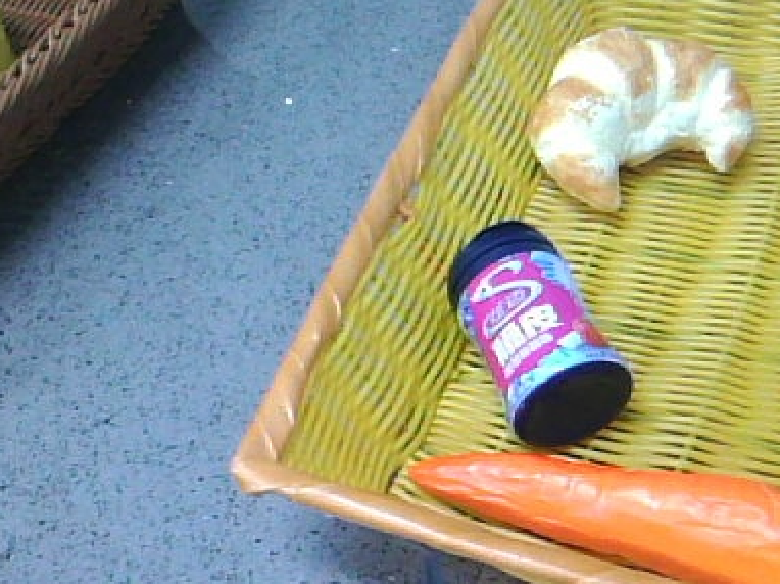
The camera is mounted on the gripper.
Suppose the image is rotated 180 degrees. Which of the carrot or the croissant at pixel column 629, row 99 would end up nearer the top edge? Answer: the carrot
Within the frame, could more equal-width items be lined up side by side to the right of the croissant than to its left? Answer: no
If this photo were flipped top to bottom, which half would the croissant appear in, left or right? Answer: right
For someone behind the camera facing the same way, is the carrot on their right-hand side? Answer: yes
